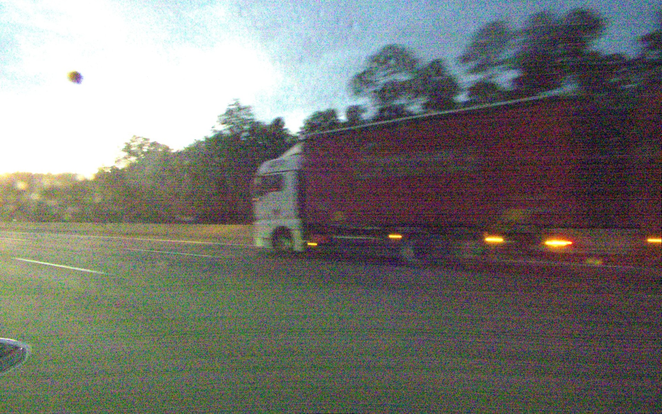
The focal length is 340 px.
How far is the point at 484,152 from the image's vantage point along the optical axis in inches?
327

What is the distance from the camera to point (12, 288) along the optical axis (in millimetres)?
6793

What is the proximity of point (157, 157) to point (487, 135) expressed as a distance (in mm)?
63370

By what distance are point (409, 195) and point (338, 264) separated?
2775mm

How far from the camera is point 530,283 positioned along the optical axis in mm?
7242

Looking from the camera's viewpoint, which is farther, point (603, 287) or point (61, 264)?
point (61, 264)

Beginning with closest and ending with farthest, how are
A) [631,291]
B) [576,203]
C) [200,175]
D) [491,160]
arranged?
[631,291], [576,203], [491,160], [200,175]

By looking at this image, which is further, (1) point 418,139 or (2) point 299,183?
(2) point 299,183

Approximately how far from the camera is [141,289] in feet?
22.0

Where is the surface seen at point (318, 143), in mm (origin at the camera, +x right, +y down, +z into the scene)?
(-438, -2273, 11459)

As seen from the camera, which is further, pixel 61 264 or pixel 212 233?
pixel 212 233

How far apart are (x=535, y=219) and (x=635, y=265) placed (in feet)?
8.06

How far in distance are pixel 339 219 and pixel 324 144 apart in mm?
2937

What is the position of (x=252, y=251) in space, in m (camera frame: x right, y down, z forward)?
(-3.09, 1.44, 13.32)

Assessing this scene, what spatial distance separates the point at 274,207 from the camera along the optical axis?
1201cm

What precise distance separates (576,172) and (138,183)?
63301mm

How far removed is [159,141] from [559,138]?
6604 centimetres

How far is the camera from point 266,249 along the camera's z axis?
13842 mm

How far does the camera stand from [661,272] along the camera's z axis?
8.47 metres

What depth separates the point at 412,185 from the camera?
9.30 meters

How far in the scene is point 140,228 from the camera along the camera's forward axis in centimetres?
2858

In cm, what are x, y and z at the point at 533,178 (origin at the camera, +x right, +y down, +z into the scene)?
(464, -77, 778)

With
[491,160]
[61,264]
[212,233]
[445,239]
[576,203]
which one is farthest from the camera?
[212,233]
